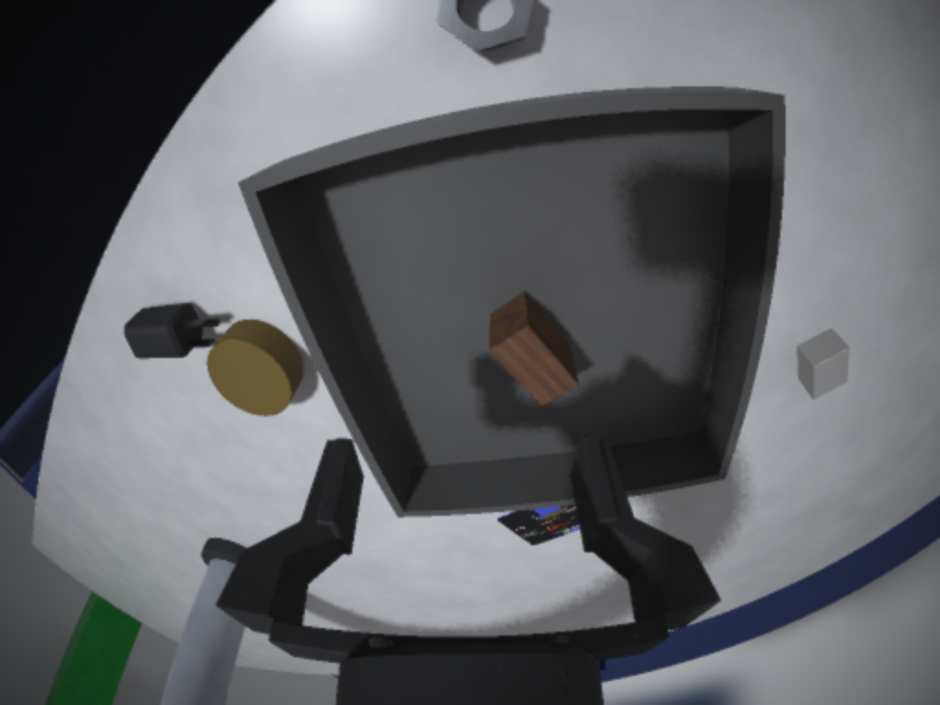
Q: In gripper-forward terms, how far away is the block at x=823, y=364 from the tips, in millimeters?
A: about 58 mm
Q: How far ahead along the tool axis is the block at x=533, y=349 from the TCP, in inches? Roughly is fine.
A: about 2 in
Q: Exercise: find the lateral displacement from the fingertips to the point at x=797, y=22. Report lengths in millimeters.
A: 146 mm right
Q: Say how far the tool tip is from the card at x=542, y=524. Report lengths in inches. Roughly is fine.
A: about 9 in
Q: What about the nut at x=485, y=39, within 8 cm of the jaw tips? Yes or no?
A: no
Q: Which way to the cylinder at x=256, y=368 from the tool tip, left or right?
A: left
